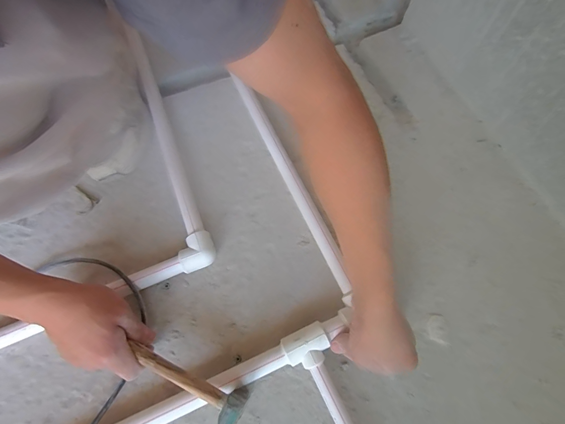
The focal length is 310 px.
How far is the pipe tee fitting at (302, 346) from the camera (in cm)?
40.5
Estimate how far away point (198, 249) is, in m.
0.433
